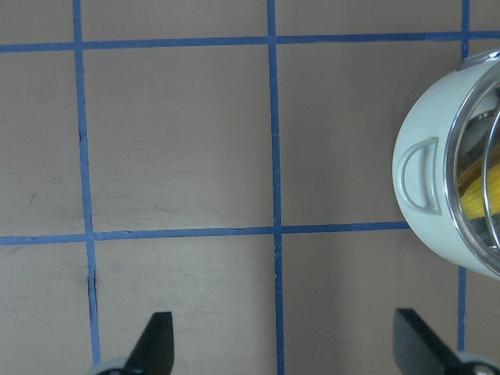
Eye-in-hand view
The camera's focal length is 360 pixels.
Should the hand be moved left or right to match up with the corn at 471,201? -> right
How much further along its pointing direction must the tool tip go to reach the level of the corn at 471,201? I need it in meters. Roughly is fine. -> approx. 0.23 metres
In the end effector frame, what up/down move lines me up with the corn at 471,201? I need it in meters. Roughly is fine. -> 0.02 metres up
